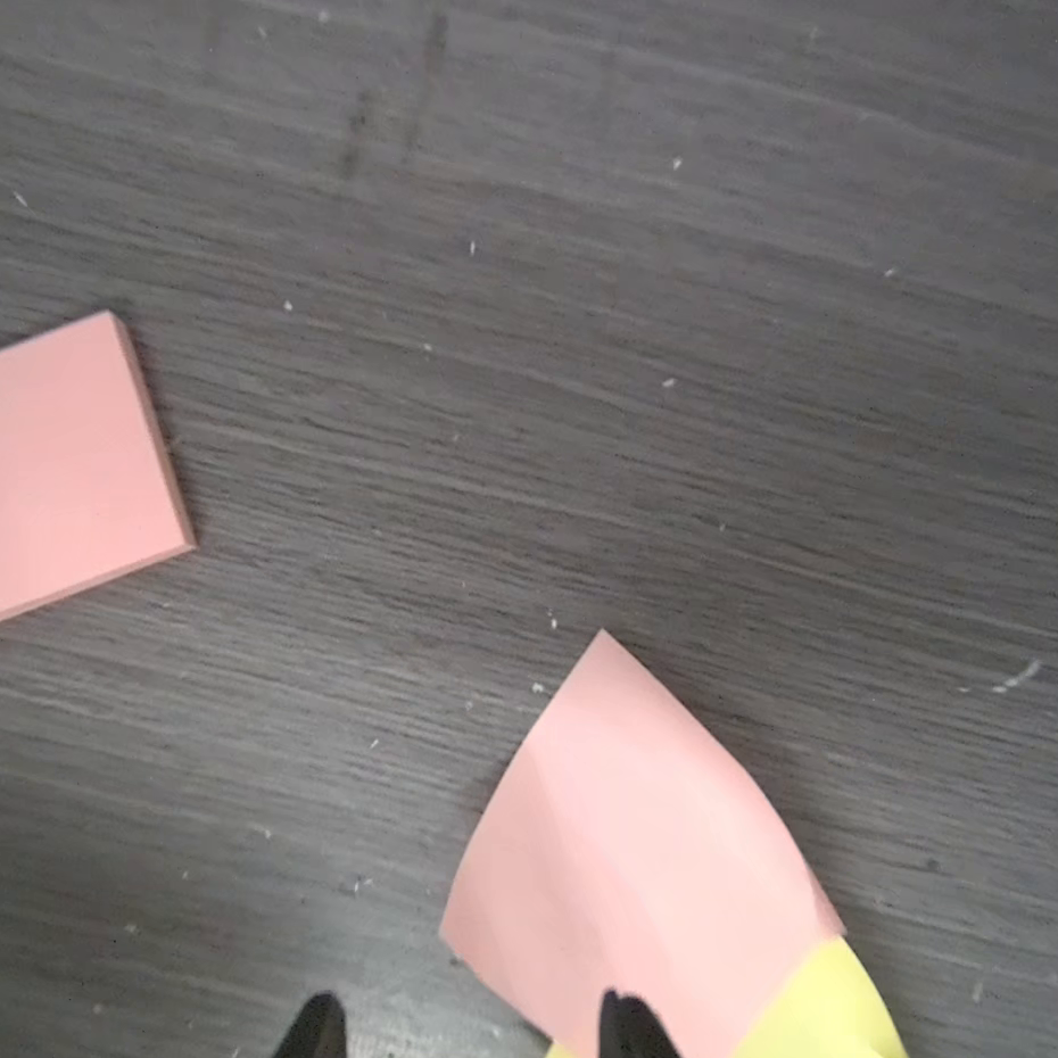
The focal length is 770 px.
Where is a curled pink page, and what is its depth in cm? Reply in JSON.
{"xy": [637, 881], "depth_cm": 17.2}
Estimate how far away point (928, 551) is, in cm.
17.8
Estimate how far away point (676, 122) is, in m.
0.18
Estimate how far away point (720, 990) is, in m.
0.17
